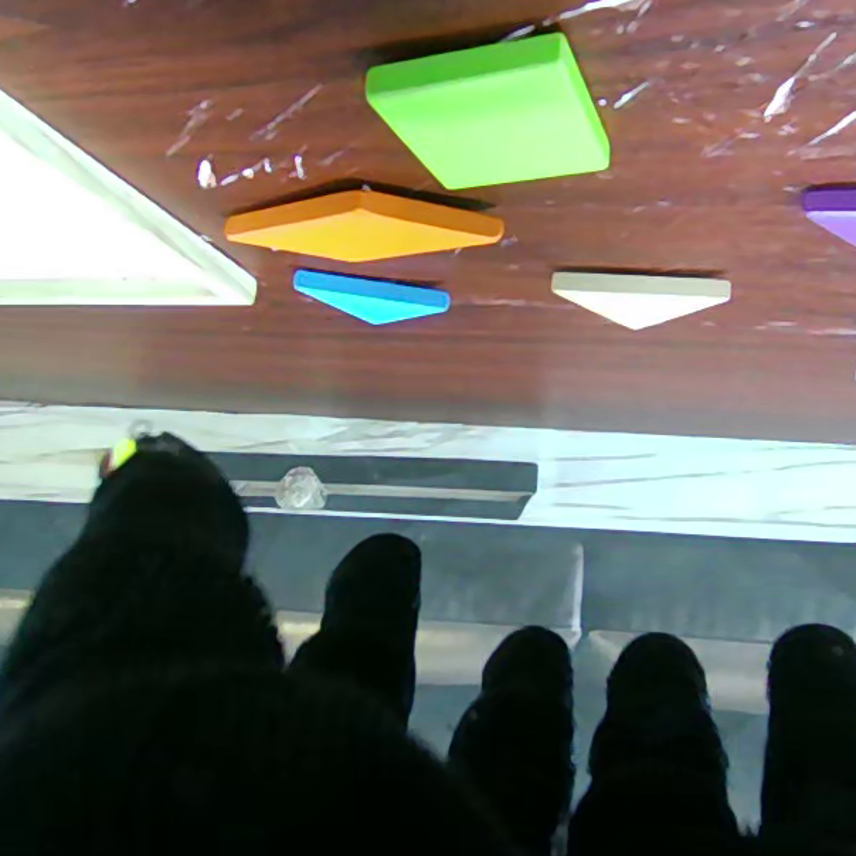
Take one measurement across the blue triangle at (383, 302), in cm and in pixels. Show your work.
Real size ≈ 6.2 cm
Edge pixels: (296, 290), (442, 311)
Size in pixels = √((442 - 296)² + (311 - 290)²) = 148 px
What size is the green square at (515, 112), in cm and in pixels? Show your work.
Real size ≈ 4.8 cm
Edge pixels: (397, 134), (589, 99)
Size in pixels = √((589 - 397)² + (134 - 99)²) = 195 px
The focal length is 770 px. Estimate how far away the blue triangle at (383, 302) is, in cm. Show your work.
Depth = focal length × real size / size in pixels = 770 × 6.2 / 148 = 32.3 cm
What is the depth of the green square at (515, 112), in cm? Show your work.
Depth = focal length × real size / size in pixels = 770 × 4.8 / 195 = 19.0 cm
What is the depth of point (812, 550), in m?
0.599
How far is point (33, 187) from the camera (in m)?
0.243
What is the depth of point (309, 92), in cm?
20.0
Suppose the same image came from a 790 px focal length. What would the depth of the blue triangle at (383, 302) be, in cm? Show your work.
Depth = focal length × real size / size in pixels = 790 × 6.2 / 148 = 33.1 cm
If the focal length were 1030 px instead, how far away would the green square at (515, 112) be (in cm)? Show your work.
Depth = focal length × real size / size in pixels = 1030 × 4.8 / 195 = 25.4 cm
